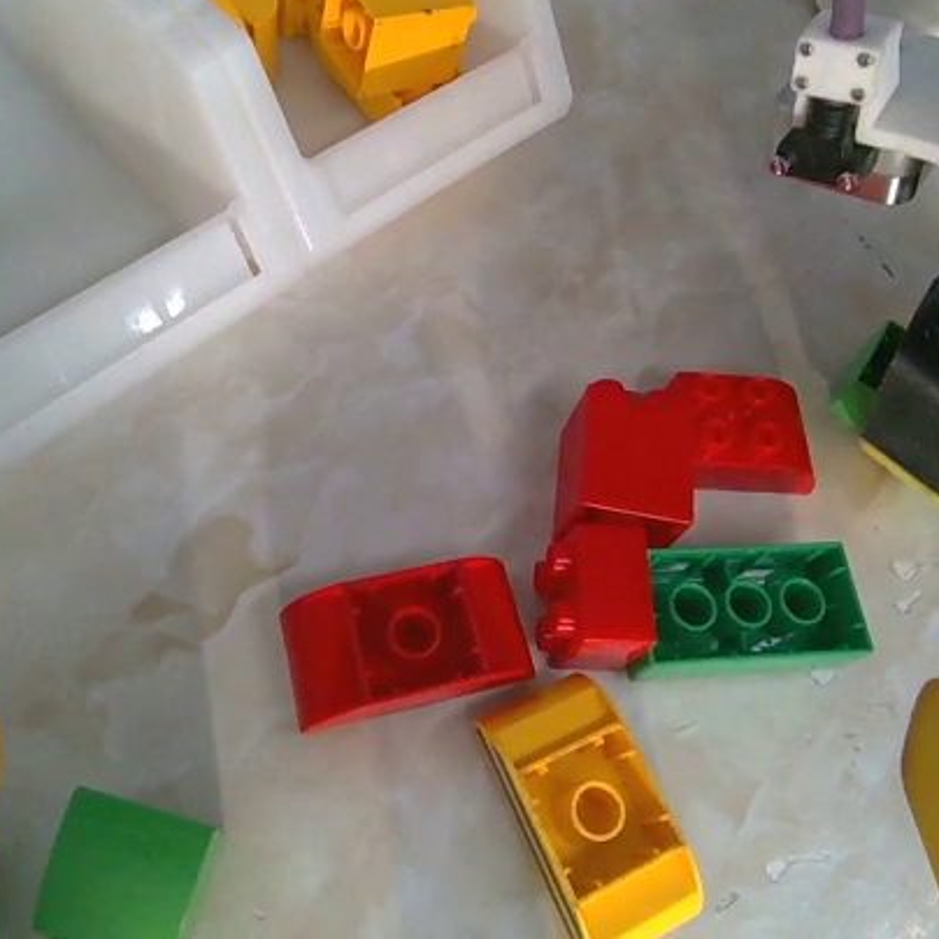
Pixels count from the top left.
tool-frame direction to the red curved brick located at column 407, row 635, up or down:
down
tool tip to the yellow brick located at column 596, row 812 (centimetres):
14
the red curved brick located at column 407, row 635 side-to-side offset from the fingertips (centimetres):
left 1
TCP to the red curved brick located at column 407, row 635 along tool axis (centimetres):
11
